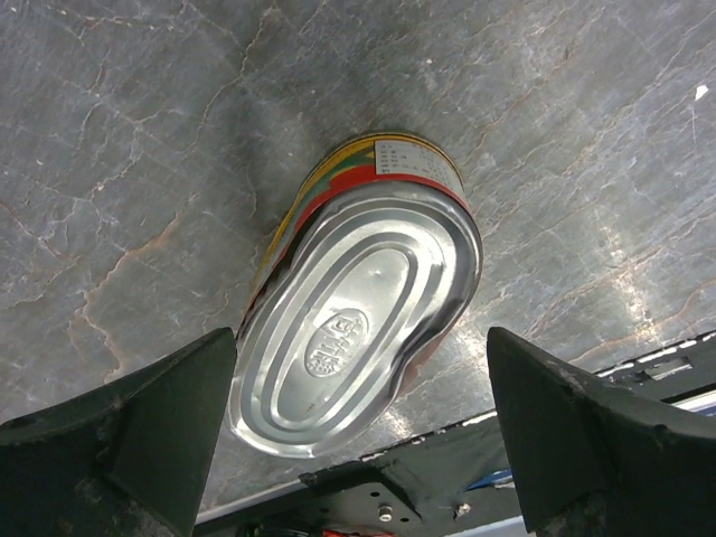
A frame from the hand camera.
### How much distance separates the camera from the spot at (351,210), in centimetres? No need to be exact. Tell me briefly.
The camera is separated from the spot at (351,210) by 12 cm.

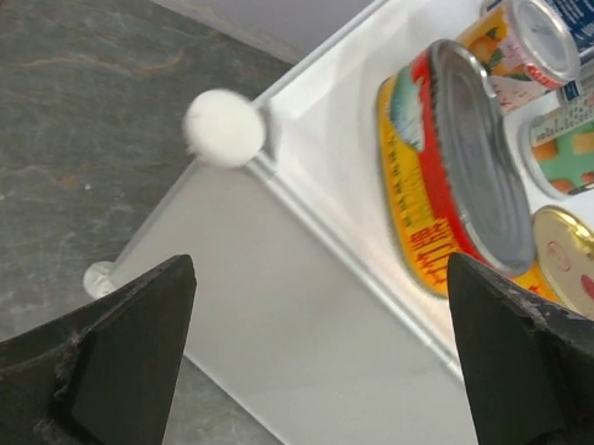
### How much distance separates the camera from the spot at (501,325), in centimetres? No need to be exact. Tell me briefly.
The camera is separated from the spot at (501,325) by 10 cm.

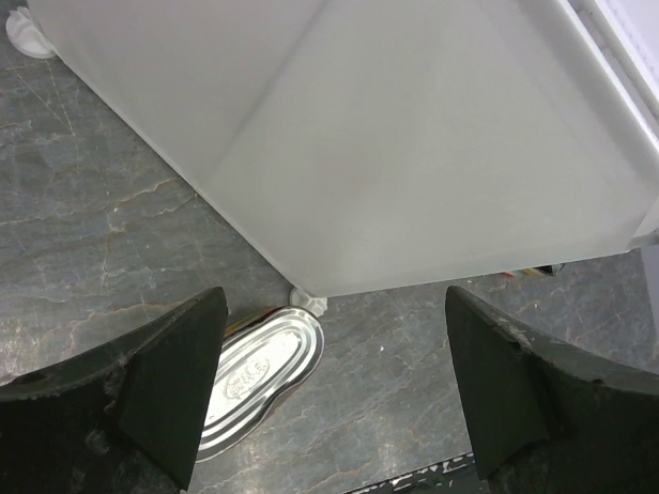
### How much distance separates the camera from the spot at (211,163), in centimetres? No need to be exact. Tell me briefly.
The camera is separated from the spot at (211,163) by 30 cm.

